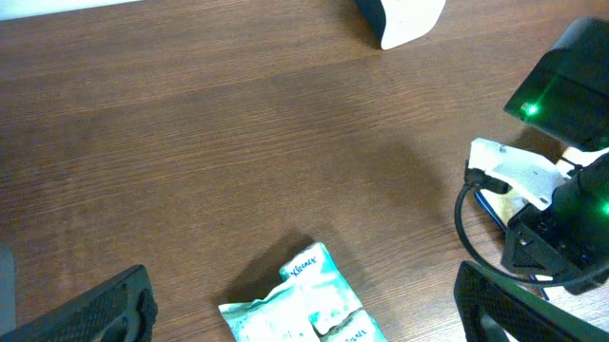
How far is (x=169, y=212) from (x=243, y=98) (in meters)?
0.160

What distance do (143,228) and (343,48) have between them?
0.330 meters

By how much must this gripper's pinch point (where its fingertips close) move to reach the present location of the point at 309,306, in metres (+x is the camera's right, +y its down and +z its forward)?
(0.005, 0.097, 0.204)

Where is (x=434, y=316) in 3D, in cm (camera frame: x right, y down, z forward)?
(13.9, 15.7, 33.2)

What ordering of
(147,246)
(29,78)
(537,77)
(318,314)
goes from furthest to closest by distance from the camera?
1. (29,78)
2. (147,246)
3. (318,314)
4. (537,77)

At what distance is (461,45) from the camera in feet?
1.420

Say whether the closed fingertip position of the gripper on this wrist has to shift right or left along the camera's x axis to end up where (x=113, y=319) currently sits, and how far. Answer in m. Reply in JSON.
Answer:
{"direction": "left", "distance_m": 0.047}

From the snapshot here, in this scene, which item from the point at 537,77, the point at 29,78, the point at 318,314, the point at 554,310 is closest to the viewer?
the point at 554,310

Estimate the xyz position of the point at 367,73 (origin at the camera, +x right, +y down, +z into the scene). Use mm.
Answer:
(82, -130, 407)

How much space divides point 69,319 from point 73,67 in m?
0.419

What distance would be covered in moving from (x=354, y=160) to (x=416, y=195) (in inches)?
3.32

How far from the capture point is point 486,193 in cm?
37.1

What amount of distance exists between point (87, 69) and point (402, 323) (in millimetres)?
471

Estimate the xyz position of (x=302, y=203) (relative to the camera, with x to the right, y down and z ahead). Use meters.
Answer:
(-0.004, 0.036, 0.353)

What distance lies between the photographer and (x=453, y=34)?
43.6 centimetres

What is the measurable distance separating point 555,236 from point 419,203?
0.467 ft

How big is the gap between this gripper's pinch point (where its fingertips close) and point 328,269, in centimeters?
22.2

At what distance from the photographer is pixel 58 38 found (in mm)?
382

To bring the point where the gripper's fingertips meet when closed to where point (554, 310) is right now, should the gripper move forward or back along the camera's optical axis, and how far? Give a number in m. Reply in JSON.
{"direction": "back", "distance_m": 0.031}

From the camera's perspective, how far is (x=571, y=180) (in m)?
0.236

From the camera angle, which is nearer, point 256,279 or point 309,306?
point 309,306

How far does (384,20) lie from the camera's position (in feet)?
1.226

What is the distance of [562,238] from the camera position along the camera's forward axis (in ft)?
0.764

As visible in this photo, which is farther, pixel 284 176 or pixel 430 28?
pixel 430 28

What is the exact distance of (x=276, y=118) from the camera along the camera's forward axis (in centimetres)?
37.8

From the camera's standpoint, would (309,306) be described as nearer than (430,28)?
Yes

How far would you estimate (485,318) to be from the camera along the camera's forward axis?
8.2 centimetres
